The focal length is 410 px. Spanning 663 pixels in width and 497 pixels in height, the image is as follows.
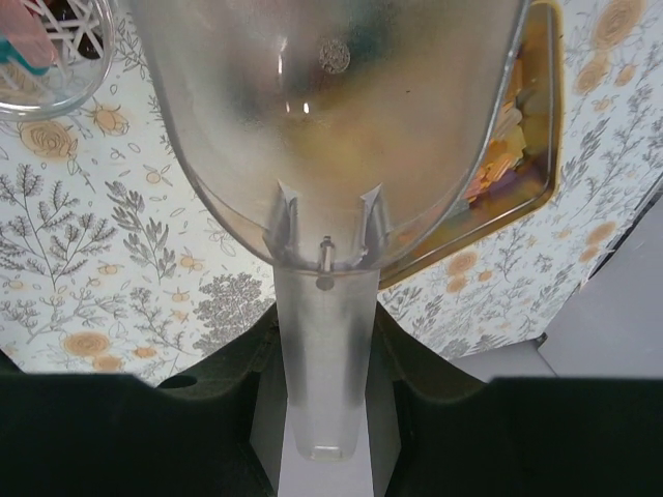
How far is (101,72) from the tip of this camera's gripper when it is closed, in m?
0.190

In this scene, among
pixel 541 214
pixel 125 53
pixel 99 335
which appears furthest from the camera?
pixel 541 214

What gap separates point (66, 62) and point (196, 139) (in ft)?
0.591

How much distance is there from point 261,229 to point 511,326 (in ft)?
2.113

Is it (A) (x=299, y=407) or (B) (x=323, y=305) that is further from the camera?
(A) (x=299, y=407)

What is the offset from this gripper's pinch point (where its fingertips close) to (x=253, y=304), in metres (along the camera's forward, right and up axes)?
(0.270, -0.080, -0.034)

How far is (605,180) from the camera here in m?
0.441

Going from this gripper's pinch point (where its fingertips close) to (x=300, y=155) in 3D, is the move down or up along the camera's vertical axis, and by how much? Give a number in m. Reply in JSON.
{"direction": "up", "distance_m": 0.037}

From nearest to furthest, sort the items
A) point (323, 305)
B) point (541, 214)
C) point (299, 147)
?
1. point (299, 147)
2. point (323, 305)
3. point (541, 214)

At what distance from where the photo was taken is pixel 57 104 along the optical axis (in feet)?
0.763

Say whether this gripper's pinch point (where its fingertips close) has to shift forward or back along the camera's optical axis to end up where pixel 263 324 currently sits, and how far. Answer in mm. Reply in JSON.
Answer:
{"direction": "back", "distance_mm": 37}

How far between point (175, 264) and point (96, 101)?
0.148 meters

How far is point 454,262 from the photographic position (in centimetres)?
46.9

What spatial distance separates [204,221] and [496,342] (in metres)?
0.534

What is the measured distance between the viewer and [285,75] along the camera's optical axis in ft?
0.220

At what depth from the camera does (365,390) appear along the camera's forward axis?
0.385ft

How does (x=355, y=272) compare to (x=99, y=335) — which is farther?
(x=99, y=335)

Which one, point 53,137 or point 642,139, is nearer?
point 53,137

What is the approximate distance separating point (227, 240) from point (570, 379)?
0.332 meters

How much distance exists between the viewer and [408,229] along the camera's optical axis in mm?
84

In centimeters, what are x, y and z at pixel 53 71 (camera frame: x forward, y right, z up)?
(22.2, -15.4, 10.0)

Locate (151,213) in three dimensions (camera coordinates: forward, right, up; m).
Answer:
(0.306, -0.136, 0.030)

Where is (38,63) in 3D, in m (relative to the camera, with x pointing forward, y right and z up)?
(0.194, -0.141, 0.091)

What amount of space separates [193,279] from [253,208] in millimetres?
310

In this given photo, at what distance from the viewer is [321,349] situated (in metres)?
0.106

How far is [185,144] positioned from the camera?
7.6 centimetres

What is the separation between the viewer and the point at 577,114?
360 mm
